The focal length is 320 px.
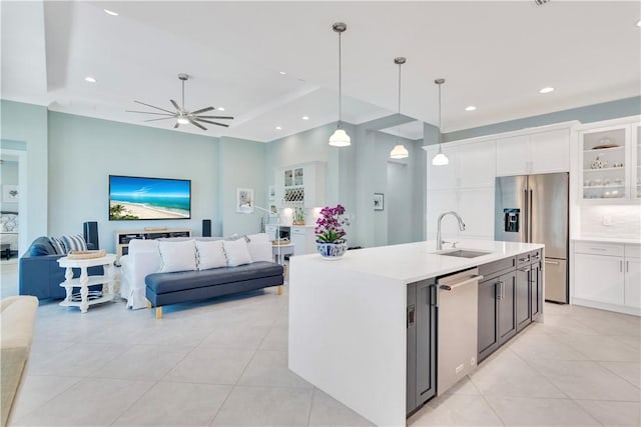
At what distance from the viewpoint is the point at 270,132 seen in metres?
7.92

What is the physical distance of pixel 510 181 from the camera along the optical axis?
4535mm

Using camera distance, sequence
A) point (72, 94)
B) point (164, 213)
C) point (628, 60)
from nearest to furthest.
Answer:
1. point (628, 60)
2. point (72, 94)
3. point (164, 213)

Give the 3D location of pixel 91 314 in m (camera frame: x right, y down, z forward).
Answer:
(-2.69, 1.19, 3.73)

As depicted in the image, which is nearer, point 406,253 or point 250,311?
point 406,253

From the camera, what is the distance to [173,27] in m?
2.75

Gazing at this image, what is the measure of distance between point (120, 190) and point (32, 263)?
11.1 ft

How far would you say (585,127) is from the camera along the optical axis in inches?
163

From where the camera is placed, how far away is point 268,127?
7.41m

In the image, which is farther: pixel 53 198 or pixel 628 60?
pixel 53 198

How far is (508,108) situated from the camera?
15.8 feet

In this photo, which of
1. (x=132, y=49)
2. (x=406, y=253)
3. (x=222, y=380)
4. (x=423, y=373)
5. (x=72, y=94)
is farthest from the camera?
(x=72, y=94)

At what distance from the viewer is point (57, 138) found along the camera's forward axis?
6.33 meters

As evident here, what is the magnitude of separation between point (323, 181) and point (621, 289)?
5.05 metres

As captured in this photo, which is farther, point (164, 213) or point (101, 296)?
point (164, 213)

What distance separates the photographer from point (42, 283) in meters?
4.02

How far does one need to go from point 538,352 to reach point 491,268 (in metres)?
0.94

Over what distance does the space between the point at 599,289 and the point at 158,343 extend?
16.6 feet

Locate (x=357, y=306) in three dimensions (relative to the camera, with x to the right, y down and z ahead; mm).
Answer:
(224, 570, 1943)

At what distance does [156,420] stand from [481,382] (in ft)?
7.06

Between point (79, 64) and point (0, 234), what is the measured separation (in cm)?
560

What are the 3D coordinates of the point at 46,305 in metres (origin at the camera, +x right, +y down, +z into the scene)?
(-3.48, 1.17, 4.04)

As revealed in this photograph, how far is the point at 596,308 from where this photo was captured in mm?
3949
